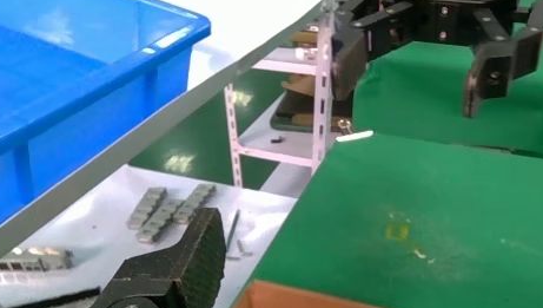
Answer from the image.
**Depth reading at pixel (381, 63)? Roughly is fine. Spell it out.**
fifty-six inches

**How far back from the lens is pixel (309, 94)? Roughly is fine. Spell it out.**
eighty-six inches

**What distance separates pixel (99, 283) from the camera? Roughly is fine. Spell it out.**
thirty-three inches

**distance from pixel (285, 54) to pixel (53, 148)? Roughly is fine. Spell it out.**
fifty-six inches

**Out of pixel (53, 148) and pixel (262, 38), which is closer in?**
pixel (53, 148)

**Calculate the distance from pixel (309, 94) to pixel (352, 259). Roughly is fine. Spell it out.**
sixty-one inches

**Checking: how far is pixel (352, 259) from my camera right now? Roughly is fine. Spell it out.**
twenty-seven inches

